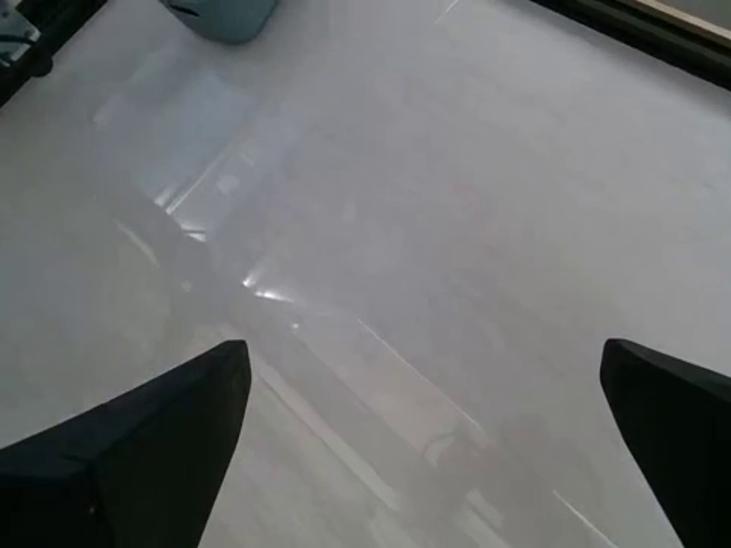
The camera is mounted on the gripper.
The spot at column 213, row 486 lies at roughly 92 millimeters from the camera.
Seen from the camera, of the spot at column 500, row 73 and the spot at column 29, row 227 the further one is the spot at column 29, row 227.
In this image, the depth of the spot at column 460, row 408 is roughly 306 millimeters.
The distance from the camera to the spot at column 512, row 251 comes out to 328 millimeters.
